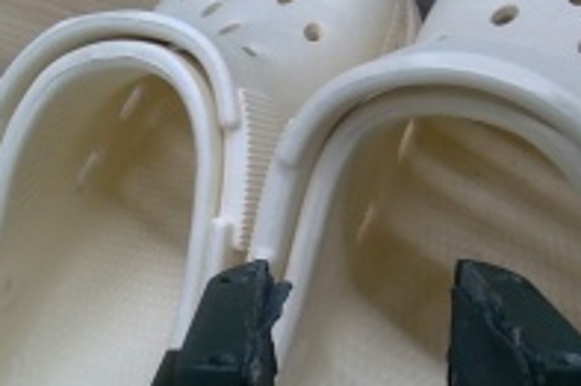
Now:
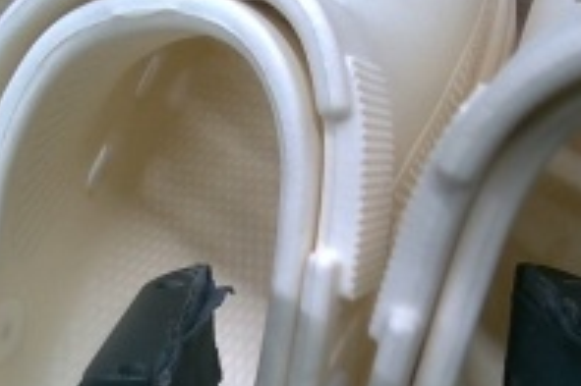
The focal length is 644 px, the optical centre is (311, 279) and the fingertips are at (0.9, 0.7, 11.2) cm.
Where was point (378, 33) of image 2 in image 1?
[280, 74]
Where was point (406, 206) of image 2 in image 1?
[265, 183]
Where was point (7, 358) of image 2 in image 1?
[8, 306]
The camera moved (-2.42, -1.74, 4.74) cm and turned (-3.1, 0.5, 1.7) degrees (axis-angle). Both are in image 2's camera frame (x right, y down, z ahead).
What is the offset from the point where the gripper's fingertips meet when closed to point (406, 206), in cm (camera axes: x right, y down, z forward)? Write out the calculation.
In image 1: (265, 183)
Lens distortion: small
Corrected for the turn = (265, 183) rotated by (3.1, -0.5, -1.7) degrees = (256, 148)
Shift in x = 256 - 406 = -150 px
Pixels from centre = 256 - 311 = -55 px
Depth = (focal length * move right - pixels from centre * move ahead) / shift = (644 * (-2.42) - (-55) * 4.74) / (-150) = (-1558.48 - (-260.7)) / (-150) = -1297.78 / (-150) = 8.7 cm
Right of the camera = (x - centre x) * depth / focal length = (406 - 311) * 8.7 / 644 = 1.3 cm
Down from the camera = (y - centre y) * depth / focal length = (206 - 279) * 8.7 / 644 = -1.0 cm
Offset = (right, down, depth) - fingertips = (1.3, -1.0, 8.7) - (0.9, 0.7, 11.2) = (0.4, -1.7, -2.5) cm
Between the fingers? no
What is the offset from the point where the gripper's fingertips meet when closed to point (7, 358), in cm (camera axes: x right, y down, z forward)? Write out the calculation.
In image 1: (8, 306)
Lens distortion: small
Corrected for the turn = (8, 306) rotated by (3.1, -0.5, -1.7) degrees = (2, 280)
Shift in y = 280 - 358 = -78 px
Pixels from centre = 280 - 279 = 1 px
Depth = (focal length * move down - pixels from centre * move ahead) / shift = (644 * (-1.74) - 1 * 4.74) / (-78) = (-1120.56 - 4.74) / (-78) = -1125.3 / (-78) = 14.4 cm
Right of the camera = (x - centre x) * depth / focal length = (7 - 311) * 14.4 / 644 = -6.8 cm
Down from the camera = (y - centre y) * depth / focal length = (358 - 279) * 14.4 / 644 = 1.8 cm
Offset = (right, down, depth) - fingertips = (-6.8, 1.8, 14.4) - (0.9, 0.7, 11.2) = (-7.7, 1.1, 3.2) cm
Between the fingers? no
